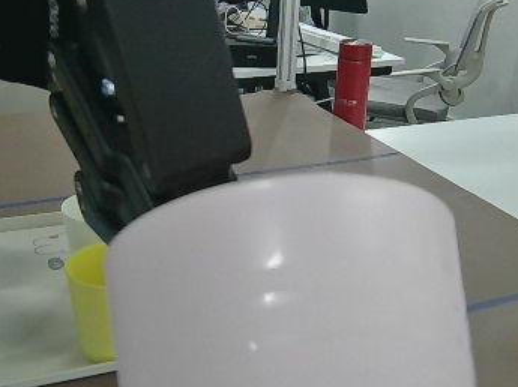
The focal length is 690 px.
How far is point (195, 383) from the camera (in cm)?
13.8
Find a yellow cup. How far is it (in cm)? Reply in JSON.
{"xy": [84, 266], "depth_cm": 58.3}
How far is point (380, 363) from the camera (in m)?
0.137
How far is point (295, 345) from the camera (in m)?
0.135
